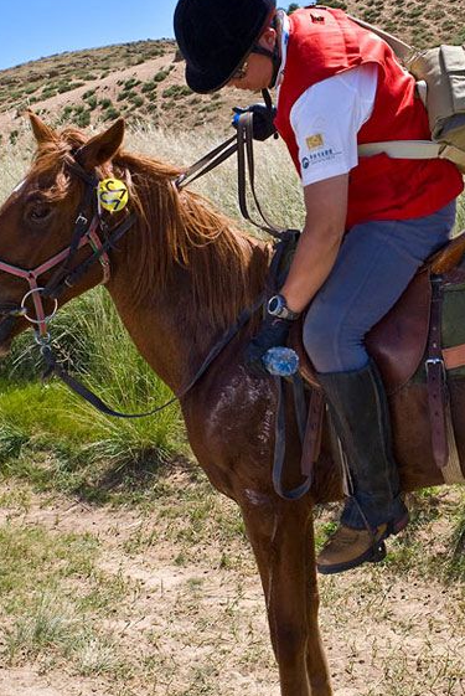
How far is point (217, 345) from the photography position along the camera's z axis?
3188 mm

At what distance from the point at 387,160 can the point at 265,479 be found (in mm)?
1250

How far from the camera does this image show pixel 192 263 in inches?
130

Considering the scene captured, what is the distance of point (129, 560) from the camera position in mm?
5235

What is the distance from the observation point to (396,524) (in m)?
2.96

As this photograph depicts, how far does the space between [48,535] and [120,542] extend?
566 mm

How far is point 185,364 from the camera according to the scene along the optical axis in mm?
3293

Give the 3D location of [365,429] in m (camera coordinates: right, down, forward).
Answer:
(0.46, 0.28, 2.77)

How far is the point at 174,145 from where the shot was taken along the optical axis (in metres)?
9.74

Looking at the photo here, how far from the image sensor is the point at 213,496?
569cm

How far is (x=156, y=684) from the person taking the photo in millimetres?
4010

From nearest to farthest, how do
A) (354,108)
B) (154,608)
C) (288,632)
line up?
1. (354,108)
2. (288,632)
3. (154,608)

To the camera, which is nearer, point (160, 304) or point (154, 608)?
point (160, 304)

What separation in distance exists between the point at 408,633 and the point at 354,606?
38 cm

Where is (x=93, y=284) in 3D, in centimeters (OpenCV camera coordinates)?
(-58, -26, 333)

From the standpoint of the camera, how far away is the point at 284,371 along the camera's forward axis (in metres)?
2.73

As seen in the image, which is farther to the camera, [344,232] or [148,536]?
[148,536]

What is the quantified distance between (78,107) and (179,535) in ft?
97.1

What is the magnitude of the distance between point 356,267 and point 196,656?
8.10 ft

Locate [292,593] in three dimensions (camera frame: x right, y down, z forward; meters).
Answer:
(0.23, 0.96, 3.10)

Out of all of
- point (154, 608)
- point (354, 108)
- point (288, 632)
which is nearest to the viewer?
point (354, 108)

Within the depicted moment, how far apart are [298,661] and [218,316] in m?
1.42
